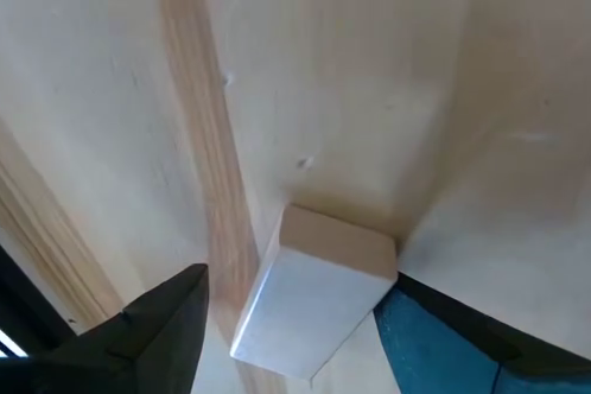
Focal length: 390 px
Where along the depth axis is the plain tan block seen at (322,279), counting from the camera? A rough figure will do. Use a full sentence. The distance between the lens and the plain tan block seen at (322,279) is 9 cm.
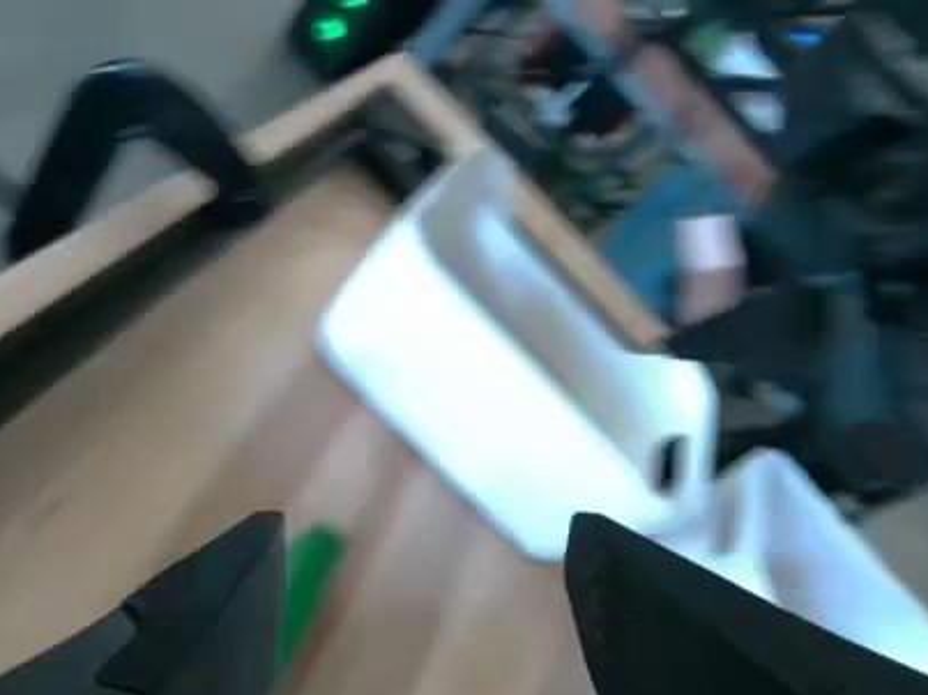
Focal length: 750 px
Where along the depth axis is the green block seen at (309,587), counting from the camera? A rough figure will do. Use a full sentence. The distance between the lens and the green block seen at (309,587) is 27 cm.
